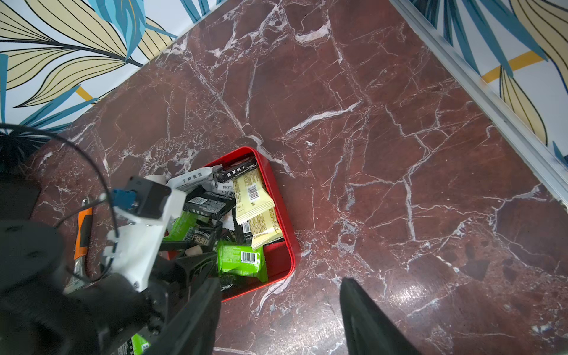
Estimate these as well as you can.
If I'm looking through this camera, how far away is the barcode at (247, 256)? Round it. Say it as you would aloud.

twenty-nine centimetres

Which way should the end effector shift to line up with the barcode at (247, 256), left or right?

left

